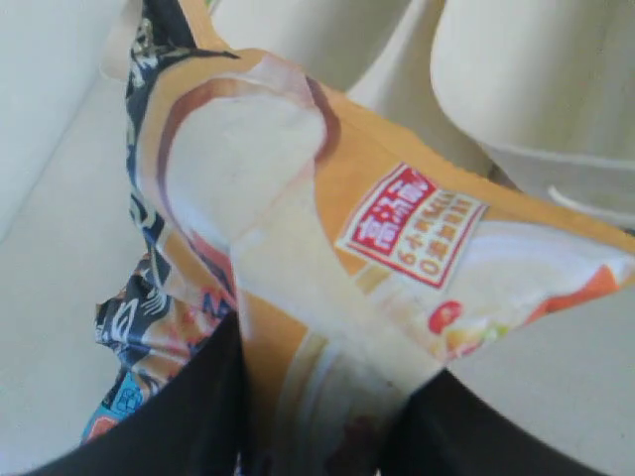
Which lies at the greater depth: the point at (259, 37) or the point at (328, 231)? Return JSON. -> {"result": "point at (259, 37)"}
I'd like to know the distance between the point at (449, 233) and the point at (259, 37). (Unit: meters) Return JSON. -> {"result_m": 0.390}
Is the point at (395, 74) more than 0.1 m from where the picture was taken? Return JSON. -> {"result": true}
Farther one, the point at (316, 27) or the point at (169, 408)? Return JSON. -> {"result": "point at (316, 27)"}
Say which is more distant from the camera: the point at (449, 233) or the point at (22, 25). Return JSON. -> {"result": "point at (22, 25)"}
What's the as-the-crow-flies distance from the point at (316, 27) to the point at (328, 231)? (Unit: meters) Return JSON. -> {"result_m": 0.396}
